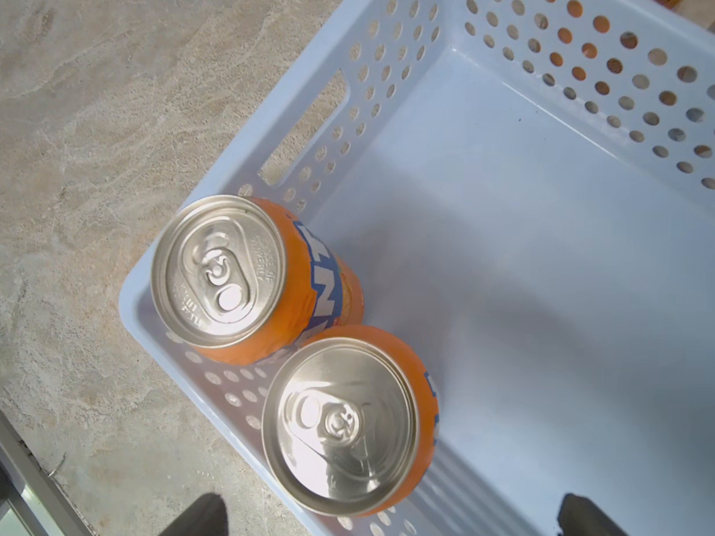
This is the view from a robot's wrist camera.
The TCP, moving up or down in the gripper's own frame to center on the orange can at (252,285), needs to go 2.5 centimetres up.
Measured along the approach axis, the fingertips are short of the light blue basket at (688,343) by 12.2 centimetres.
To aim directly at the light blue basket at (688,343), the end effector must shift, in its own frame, down.
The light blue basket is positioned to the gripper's right.
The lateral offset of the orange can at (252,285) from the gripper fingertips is 5.3 centimetres left.
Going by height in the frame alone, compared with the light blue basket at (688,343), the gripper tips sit lower.
